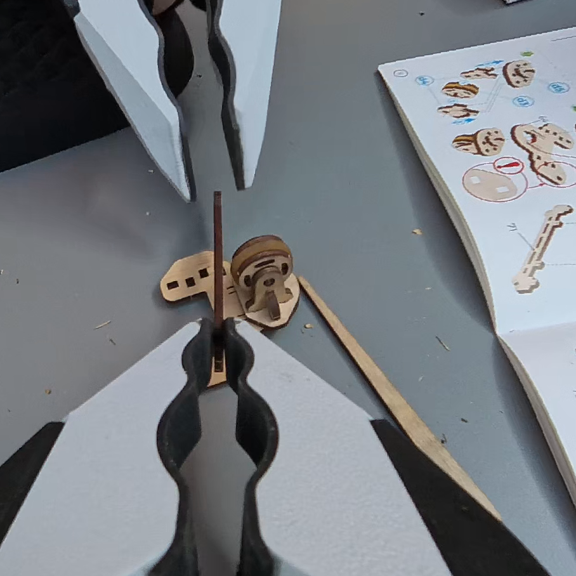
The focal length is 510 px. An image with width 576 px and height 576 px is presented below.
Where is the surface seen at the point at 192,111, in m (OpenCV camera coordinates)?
(-0.049, -0.082, 0.260)

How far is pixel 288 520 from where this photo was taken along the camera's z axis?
0.072 metres

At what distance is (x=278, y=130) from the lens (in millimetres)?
251

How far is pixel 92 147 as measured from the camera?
0.816 ft

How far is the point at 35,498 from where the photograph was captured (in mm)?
71

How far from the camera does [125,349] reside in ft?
0.598

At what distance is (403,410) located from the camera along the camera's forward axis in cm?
16.5

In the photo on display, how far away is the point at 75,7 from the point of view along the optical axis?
0.550 ft

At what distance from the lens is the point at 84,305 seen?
0.194 m

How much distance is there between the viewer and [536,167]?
8.50 inches
